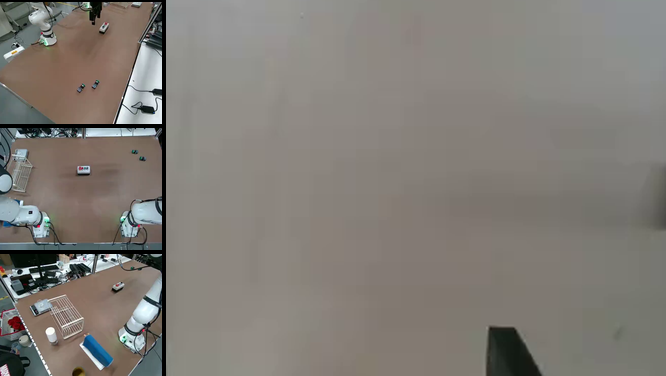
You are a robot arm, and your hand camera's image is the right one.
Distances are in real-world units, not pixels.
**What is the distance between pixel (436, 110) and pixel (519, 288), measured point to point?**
23.2cm

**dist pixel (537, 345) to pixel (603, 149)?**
24.5cm

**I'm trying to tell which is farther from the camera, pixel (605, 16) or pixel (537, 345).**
Pixel (537, 345)

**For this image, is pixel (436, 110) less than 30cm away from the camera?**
No

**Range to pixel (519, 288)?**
66.6cm

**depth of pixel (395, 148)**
61.5cm

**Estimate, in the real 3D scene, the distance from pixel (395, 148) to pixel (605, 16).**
26.2cm

